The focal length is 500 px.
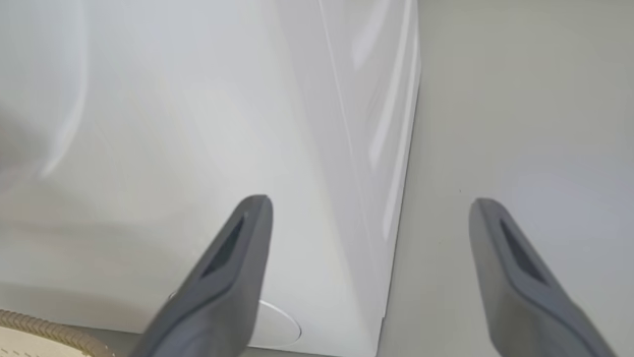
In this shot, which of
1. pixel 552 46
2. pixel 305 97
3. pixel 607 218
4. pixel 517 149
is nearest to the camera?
pixel 305 97

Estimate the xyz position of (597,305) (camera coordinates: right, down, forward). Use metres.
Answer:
(0.239, 0.109, 0.414)

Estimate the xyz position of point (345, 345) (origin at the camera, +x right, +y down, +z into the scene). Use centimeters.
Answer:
(2.3, 12.9, 39.9)

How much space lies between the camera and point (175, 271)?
0.356m

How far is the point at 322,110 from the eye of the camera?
0.748ft

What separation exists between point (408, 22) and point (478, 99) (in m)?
0.170

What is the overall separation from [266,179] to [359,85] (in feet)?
0.287

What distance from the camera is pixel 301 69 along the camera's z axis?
201mm

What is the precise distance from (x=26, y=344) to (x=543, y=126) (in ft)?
1.765

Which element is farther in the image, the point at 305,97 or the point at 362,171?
the point at 362,171

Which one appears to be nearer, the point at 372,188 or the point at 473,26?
the point at 372,188

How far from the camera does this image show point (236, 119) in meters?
0.220

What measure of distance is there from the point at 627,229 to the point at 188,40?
1.455 ft

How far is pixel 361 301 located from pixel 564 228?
24.4 centimetres

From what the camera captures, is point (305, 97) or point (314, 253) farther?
point (314, 253)

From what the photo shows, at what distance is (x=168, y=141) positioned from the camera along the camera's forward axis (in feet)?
0.800

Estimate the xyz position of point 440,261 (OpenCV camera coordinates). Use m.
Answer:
(0.118, 0.080, 0.478)

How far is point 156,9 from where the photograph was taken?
183 millimetres

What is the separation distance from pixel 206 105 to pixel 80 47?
0.057 metres

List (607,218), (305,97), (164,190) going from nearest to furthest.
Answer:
(305,97) → (164,190) → (607,218)

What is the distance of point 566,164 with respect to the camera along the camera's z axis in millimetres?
517

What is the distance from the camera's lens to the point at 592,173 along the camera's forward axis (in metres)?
0.501

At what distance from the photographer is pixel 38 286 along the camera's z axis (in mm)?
439
